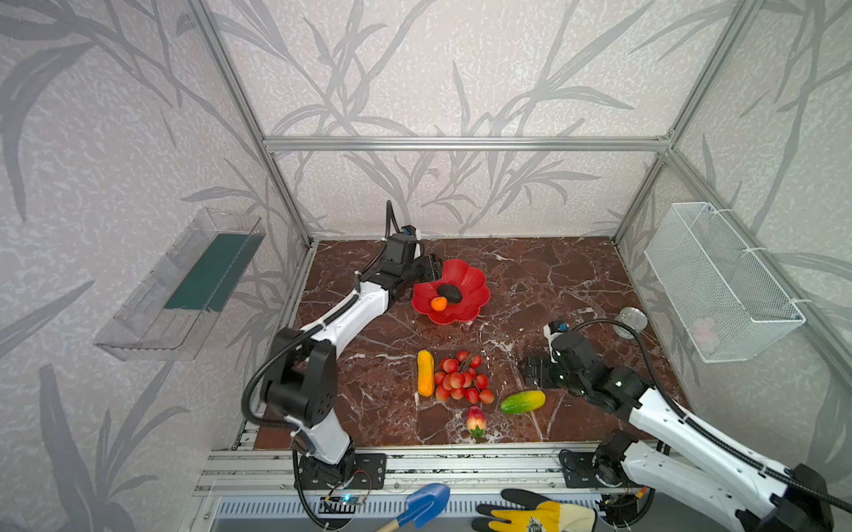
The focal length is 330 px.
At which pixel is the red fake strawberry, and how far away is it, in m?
(476, 421), 0.784 m
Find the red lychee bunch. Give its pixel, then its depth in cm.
(458, 378), 81.6 cm
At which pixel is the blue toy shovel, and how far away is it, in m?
(425, 501), 0.716 m
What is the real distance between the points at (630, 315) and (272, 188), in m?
1.17
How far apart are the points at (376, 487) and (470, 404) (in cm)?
28.2
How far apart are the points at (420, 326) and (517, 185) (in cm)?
57.1
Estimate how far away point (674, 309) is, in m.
0.81
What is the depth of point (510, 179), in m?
1.09
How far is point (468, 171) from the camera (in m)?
1.06
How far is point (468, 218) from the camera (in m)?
1.22
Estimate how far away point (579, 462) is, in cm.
76.3
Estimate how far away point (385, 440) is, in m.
0.80
